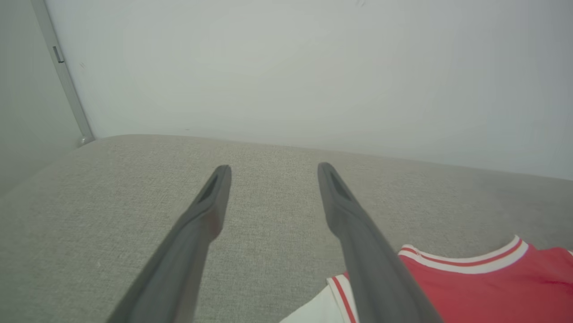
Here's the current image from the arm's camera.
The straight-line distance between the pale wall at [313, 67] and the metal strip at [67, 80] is 592 millimetres.
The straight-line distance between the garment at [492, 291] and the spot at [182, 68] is 623 millimetres.
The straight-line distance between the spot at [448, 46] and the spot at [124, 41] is 712 millimetres.
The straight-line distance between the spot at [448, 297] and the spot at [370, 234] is 195 millimetres.
